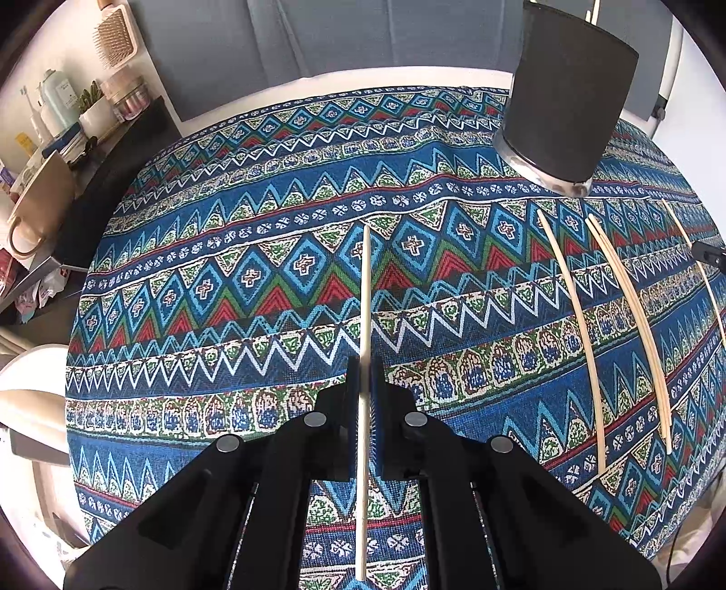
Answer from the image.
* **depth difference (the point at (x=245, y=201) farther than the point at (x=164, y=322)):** 1.9 inches
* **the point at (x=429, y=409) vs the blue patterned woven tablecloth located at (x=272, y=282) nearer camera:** the point at (x=429, y=409)
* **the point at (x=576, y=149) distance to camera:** 6.3 inches
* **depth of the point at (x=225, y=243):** 7.6 inches
